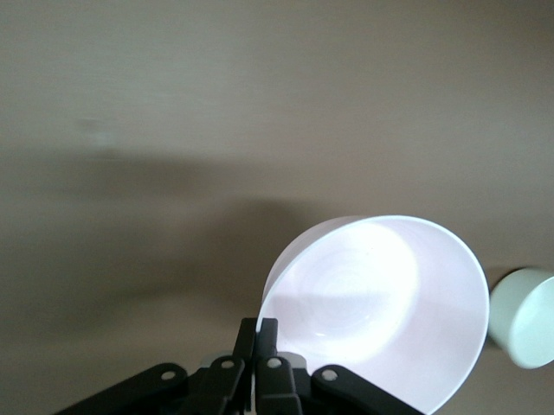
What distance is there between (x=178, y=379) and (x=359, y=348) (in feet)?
0.441

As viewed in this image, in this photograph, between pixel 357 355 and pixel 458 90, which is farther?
pixel 458 90

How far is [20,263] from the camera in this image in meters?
0.246

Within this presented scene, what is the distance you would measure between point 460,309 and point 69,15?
30.0cm

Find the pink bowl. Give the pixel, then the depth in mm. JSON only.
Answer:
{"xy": [381, 311], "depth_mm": 210}

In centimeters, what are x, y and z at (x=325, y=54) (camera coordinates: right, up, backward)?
(3.8, 13.0, -27.7)

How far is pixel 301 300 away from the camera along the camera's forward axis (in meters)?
0.204

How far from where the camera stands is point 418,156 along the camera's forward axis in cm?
32.9

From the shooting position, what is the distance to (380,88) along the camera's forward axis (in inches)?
11.76

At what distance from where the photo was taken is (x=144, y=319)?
28.7 cm

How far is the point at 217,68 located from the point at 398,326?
0.222 meters

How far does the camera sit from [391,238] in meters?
0.199

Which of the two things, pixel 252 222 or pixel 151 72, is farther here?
pixel 252 222

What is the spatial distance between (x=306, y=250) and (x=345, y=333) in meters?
0.093

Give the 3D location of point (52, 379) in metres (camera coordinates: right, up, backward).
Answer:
(-0.189, -0.140, -0.276)

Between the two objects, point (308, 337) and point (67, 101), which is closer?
point (308, 337)

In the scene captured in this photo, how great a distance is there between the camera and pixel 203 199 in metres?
0.276

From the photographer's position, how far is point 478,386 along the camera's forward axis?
0.458 metres
